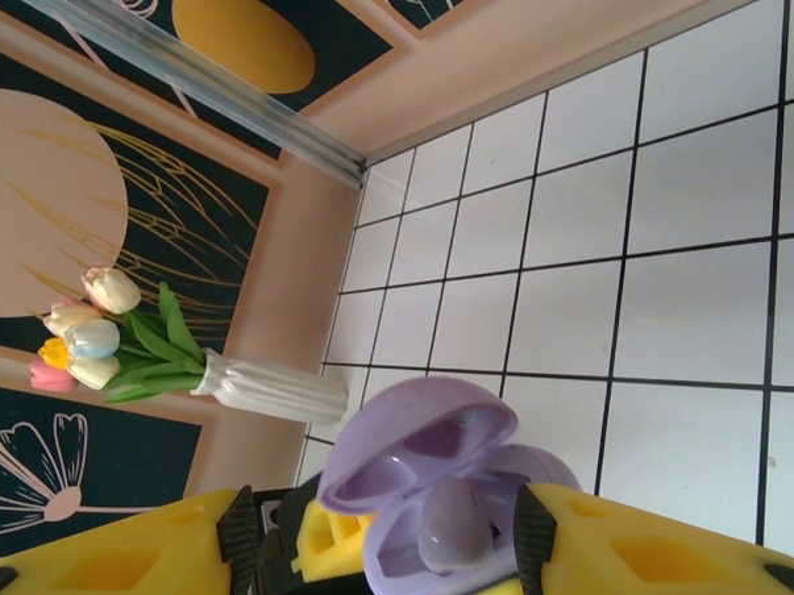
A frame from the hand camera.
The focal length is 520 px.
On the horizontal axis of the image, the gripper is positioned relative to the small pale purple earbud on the left.
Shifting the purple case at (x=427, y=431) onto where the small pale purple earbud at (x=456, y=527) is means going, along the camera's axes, 4 mm right, 16 mm down and 11 mm back.
